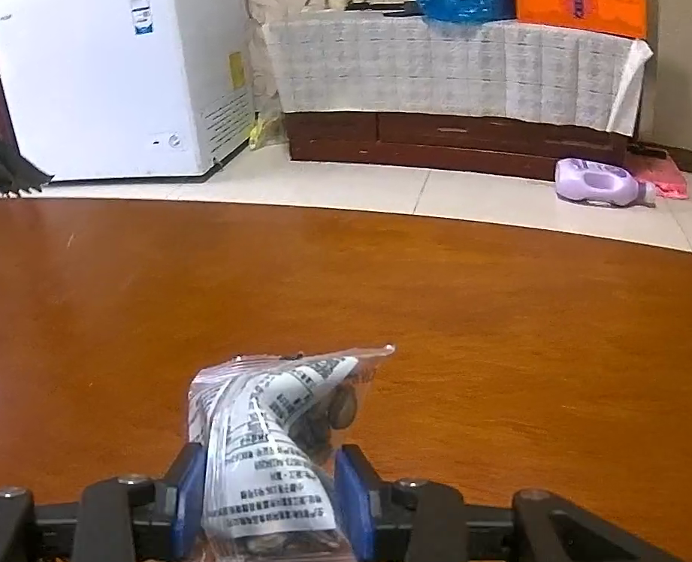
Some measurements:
Q: Give me the depth of point (673, 99).
1) 1.89 m
2) 1.28 m
3) 0.87 m
A: 1) 1.89 m
Q: What distance is there between point (675, 504) and point (628, 30)?
1) 3.14 m
2) 1.72 m
A: 2) 1.72 m
Q: Does point (457, 31) sit beyond the 3.7 m mark from the camera?
1) No
2) Yes
A: 1) No
Q: Estimate, in the real 3D scene, the distance from point (224, 60) to point (673, 99).
1) 1.79 m
2) 1.04 m
A: 1) 1.79 m
Q: I'm trying to figure out if point (55, 99) or point (628, 30) is closer to the camera. Which?
1) point (628, 30)
2) point (55, 99)
A: 1) point (628, 30)
